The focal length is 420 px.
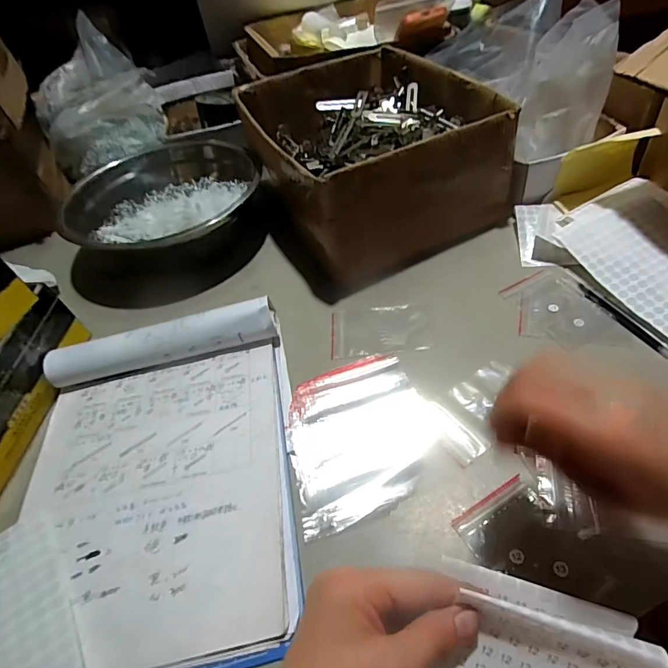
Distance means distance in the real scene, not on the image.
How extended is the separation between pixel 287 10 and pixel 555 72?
52.4cm

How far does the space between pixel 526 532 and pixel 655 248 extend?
0.343 meters

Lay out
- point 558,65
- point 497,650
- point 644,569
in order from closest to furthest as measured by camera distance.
point 497,650 < point 644,569 < point 558,65

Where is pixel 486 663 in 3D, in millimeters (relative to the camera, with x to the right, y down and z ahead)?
(90, 195, 214)

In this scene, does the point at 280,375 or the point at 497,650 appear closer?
the point at 497,650

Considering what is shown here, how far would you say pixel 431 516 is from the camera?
0.297m

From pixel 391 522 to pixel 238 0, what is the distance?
2.827 feet

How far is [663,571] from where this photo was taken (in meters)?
0.239

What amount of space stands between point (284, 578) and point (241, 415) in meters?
0.152

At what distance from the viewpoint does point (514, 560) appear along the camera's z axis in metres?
0.271

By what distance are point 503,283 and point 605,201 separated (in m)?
0.162

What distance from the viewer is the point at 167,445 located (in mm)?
381

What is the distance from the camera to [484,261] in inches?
19.35

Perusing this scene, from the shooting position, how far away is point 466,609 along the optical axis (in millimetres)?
214

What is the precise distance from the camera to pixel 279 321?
0.473 m

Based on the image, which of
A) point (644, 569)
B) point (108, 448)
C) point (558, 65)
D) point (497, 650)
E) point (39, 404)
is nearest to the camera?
point (497, 650)

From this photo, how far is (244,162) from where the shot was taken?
605 mm

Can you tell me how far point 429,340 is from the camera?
0.425m

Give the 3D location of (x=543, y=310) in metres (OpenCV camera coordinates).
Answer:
(0.222, -0.022, 0.423)

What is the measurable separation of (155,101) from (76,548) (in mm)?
679

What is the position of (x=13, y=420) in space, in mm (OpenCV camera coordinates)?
(-276, 82, 403)

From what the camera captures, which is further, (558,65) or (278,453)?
(558,65)

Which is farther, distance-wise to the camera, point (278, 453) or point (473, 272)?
point (473, 272)
